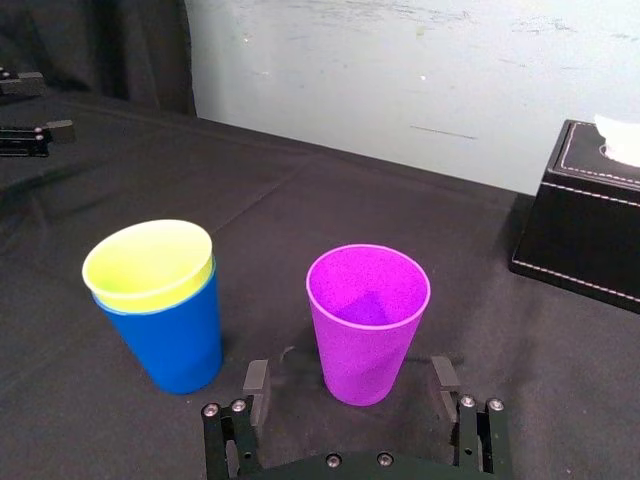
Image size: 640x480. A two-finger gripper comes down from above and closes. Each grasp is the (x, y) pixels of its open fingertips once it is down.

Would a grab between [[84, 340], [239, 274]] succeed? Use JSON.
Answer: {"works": true}

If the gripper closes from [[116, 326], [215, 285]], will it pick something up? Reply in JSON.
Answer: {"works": false, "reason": "too_narrow"}

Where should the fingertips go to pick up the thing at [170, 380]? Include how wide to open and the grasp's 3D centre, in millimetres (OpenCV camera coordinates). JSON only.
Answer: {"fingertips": [[80, 323], [236, 271]], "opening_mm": 85, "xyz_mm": [-90, 28, 220]}

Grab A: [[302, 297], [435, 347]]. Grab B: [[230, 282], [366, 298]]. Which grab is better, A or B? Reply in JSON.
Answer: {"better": "A", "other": "slips"}

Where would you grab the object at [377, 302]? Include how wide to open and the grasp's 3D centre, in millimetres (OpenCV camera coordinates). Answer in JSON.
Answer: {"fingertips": [[290, 312], [441, 328]], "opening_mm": 85, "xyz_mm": [23, 42, 220]}

